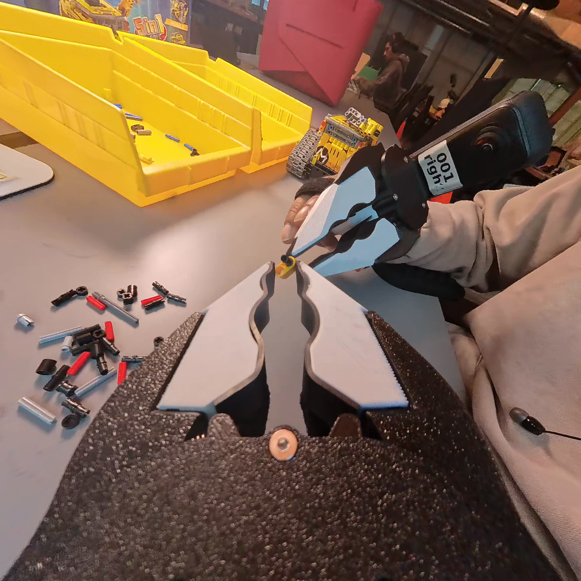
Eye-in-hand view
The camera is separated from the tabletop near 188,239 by 28.2 cm.
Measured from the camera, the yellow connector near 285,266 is 15.5 cm away.
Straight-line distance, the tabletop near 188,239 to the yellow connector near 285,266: 17.7 cm.
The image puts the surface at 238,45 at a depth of 98.6 cm.
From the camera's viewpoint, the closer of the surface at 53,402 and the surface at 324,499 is the surface at 324,499.
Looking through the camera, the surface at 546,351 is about 21.5 cm away.
